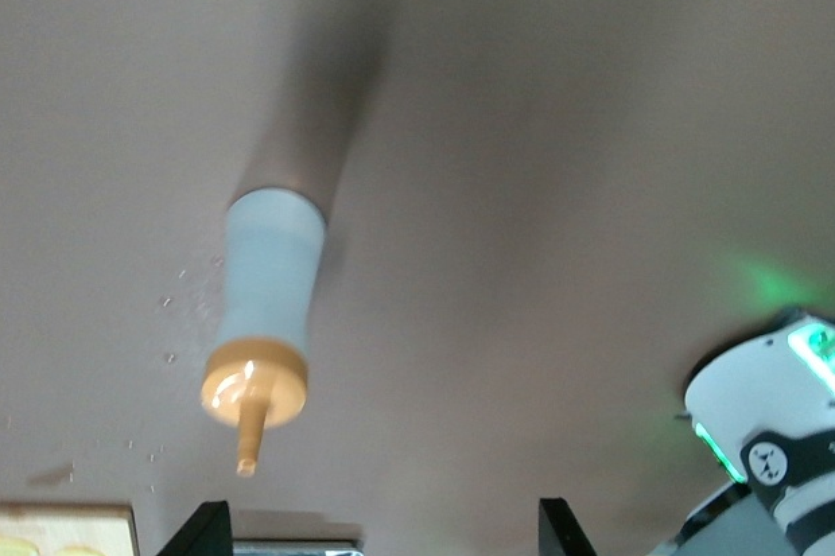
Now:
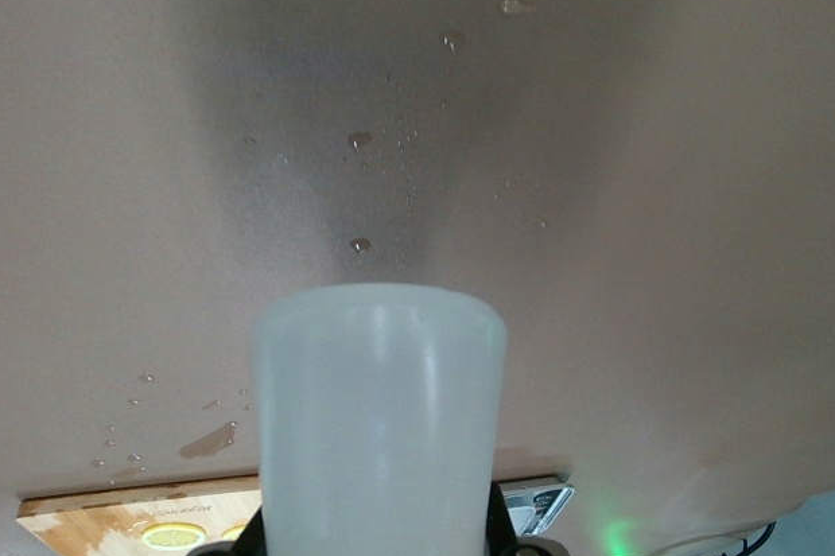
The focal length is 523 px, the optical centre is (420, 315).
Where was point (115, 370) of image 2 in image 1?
out of view
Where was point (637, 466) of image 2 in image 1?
[424, 543]
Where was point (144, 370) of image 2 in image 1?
[5, 415]
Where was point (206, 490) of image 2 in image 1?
[44, 513]
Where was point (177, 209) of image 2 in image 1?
[41, 321]
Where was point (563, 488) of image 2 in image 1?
[353, 552]
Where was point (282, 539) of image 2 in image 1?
moved
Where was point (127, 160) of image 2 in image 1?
[11, 292]
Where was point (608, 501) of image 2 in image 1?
out of view
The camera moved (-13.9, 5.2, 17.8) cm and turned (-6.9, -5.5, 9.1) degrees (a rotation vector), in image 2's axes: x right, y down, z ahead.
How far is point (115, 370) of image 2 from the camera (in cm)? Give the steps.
In image 1: out of view, so can't triangulate
Depth by eye ≈ 34.5 cm
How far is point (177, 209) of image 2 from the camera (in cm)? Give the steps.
In image 1: (41, 321)
Lens distortion: small
Without the rotation = (41, 321) rotated by (6.9, 5.5, -9.1) degrees = (113, 312)
Parallax in y = 312 − 209 = 103 px
Pixels from centre = 312 − 315 = -3 px
Depth = (focal length × move down − pixels from centre × move ahead) / parallax = (523 × 5.2 − (-3) × 17.8) / 103 = (2719.6 − (-53.4)) / 103 = 2773 / 103 = 26.9 cm
